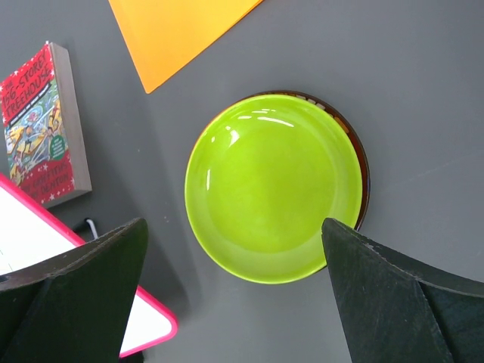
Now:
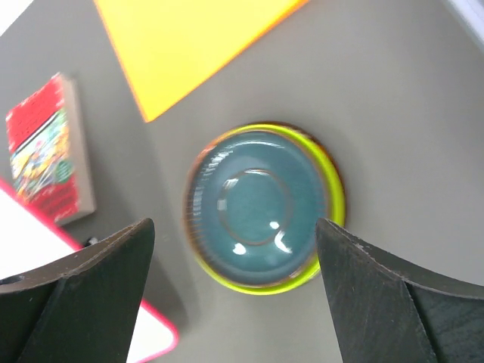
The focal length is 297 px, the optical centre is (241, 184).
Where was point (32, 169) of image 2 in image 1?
[26, 143]
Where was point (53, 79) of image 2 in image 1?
[45, 45]
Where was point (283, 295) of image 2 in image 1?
[292, 284]
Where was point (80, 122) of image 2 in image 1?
[76, 94]
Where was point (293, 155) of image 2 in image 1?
[307, 130]
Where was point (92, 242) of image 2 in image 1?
[89, 222]
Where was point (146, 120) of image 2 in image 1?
[146, 91]
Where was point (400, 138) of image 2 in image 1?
[432, 112]
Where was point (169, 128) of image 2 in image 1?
[169, 100]
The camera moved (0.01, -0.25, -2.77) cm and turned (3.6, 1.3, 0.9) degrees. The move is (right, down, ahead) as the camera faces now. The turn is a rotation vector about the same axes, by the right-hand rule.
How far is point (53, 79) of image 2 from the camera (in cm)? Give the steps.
Same point in image 1: (45, 45)
Lens distortion: small
Without the rotation = (45, 45) rotated by (-3.6, -1.3, -0.9) degrees = (39, 68)
Disparity in x = 39 - 53 = -14 px
Pixels from centre = 39 - 241 = -202 px
Depth = (focal length * move right - pixels from centre * move ahead) / disparity = (297 * 0.01 - (-202) * (-2.77)) / (-14) = (2.97 - 559.54) / (-14) = -556.57 / (-14) = 39.8 cm
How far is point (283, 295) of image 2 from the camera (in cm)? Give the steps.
Same point in image 1: (292, 284)
Lens distortion: small
Without the rotation = (292, 284) rotated by (-3.6, -1.3, -0.9) degrees = (288, 304)
Disparity in y = 304 - 295 = 9 px, too small to triangulate
Estimated depth: about 27.8 cm
